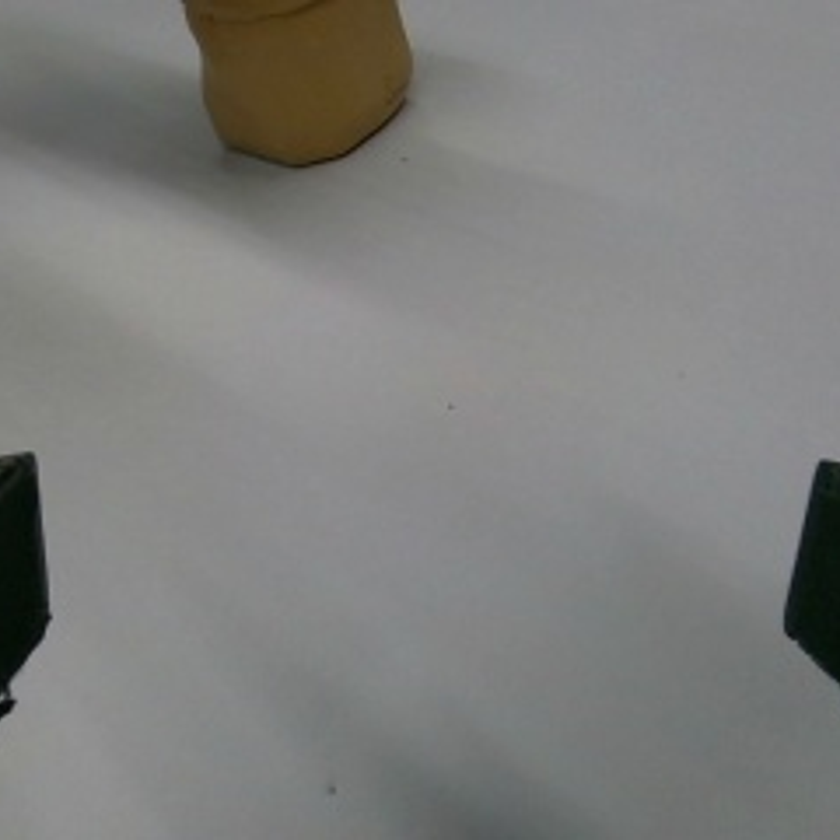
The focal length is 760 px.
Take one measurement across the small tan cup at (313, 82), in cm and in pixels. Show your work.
Actual span ≈ 7.8 cm
Opposite edges: (204, 82), (407, 82)
Apparent span = 407 - 204 = 203 px
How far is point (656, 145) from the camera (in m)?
0.269
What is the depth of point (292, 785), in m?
0.148
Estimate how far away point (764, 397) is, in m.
0.190
